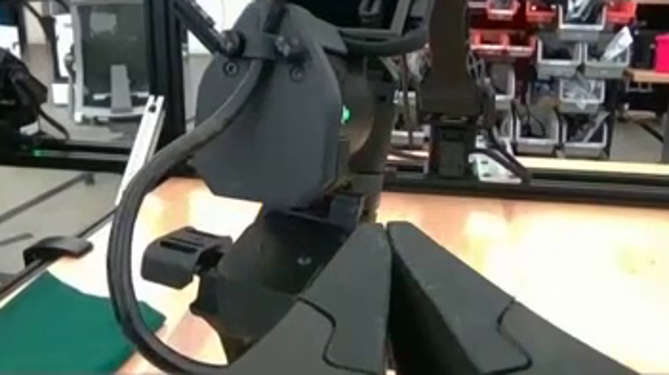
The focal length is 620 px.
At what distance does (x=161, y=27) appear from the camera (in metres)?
0.745

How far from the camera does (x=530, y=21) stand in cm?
228.2

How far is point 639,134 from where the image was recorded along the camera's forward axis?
3.306 metres

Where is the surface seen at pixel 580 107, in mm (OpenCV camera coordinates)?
(893, -294, 2250)

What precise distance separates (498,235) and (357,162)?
14.80 inches

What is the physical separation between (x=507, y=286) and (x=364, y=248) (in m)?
0.470

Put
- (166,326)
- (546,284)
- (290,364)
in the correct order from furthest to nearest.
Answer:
(546,284) > (166,326) > (290,364)

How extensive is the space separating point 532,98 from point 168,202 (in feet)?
6.220

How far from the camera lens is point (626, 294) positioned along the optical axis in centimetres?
52.7

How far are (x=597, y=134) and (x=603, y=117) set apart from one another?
0.244ft

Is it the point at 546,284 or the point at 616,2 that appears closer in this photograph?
the point at 546,284

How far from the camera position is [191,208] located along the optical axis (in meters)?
0.705

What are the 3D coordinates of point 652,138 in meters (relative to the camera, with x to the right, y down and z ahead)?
(1.657, -0.262, 3.233)

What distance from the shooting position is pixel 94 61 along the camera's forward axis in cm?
332.2

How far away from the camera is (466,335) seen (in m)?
0.067

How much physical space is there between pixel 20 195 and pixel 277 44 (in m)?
3.165

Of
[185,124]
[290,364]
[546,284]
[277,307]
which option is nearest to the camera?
[290,364]

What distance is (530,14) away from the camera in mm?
2273

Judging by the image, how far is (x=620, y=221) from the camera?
67.6 centimetres

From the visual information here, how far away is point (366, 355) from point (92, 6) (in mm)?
3613

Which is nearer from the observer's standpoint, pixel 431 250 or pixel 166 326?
pixel 431 250

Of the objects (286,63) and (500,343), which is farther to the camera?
(286,63)

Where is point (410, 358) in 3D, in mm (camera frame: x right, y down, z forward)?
(10, 23, 87)
